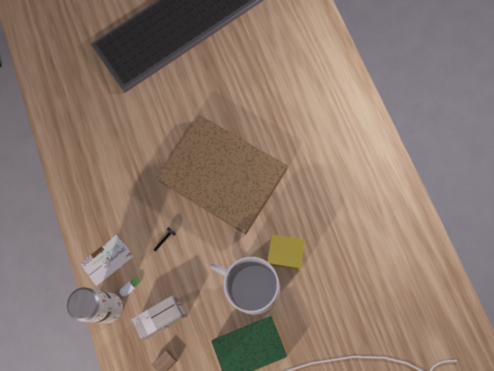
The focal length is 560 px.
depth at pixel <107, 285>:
1022 millimeters
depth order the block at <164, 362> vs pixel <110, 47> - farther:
pixel <110, 47>
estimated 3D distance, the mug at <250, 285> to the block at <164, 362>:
196 millimeters
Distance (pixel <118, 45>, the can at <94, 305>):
537 millimeters
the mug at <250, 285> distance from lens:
997 millimeters
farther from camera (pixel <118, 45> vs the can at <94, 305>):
pixel <118, 45>
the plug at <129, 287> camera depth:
1005 millimeters
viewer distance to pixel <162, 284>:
1015 millimeters
